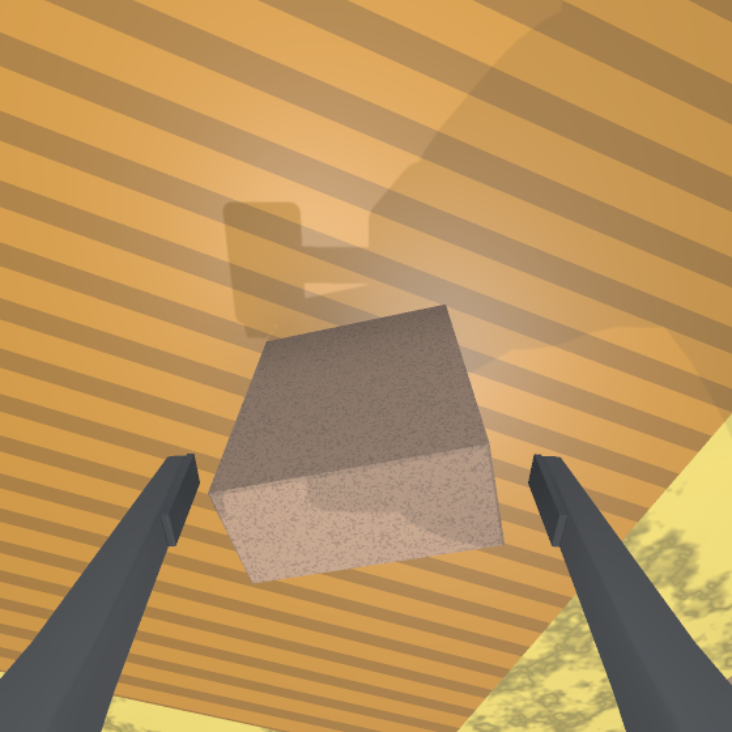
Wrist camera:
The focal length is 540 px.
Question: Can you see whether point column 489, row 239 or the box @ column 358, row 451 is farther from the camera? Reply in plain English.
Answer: Measured from the camera, the farther of point column 489, row 239 and the box @ column 358, row 451 is point column 489, row 239.

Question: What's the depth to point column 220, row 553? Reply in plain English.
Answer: The depth at point column 220, row 553 is 28.8 centimeters.

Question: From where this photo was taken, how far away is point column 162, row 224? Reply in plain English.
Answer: Point column 162, row 224 appears at a camera distance of 20.3 centimeters.

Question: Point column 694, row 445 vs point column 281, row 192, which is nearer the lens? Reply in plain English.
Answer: Between point column 694, row 445 and point column 281, row 192, the one more in the foreground is point column 281, row 192.

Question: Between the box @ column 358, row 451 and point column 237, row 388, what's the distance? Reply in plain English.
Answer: The vector from the box @ column 358, row 451 to point column 237, row 388 has a length of 10.8 centimeters.

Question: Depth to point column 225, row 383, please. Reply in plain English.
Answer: The distance from the camera to point column 225, row 383 is 23.7 centimeters.

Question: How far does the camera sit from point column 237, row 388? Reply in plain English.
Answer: From the lens, point column 237, row 388 is about 23.8 centimeters away.

